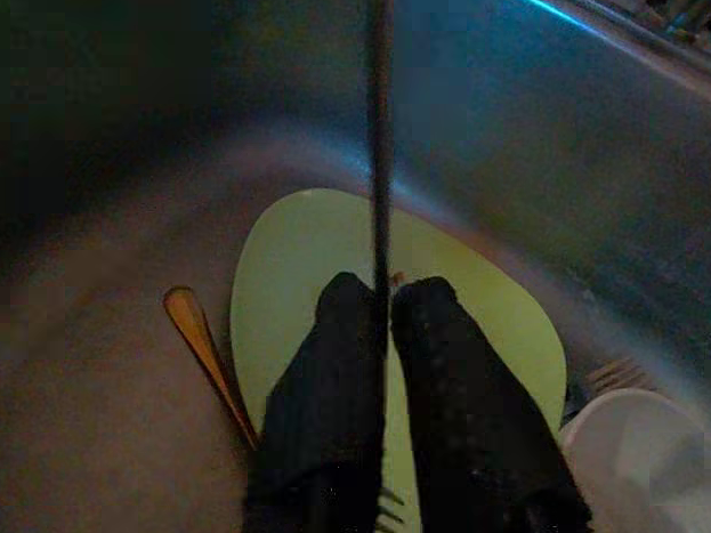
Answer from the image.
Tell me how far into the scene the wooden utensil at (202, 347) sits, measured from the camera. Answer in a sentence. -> The wooden utensil at (202, 347) sits about 246 millimeters away.
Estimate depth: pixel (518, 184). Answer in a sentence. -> The depth is 312 millimeters.
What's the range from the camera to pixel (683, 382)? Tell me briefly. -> Estimated at 305 millimeters.
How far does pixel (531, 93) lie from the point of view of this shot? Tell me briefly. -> Roughly 276 millimeters from the viewpoint.
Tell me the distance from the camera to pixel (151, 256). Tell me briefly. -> 271 millimeters from the camera.
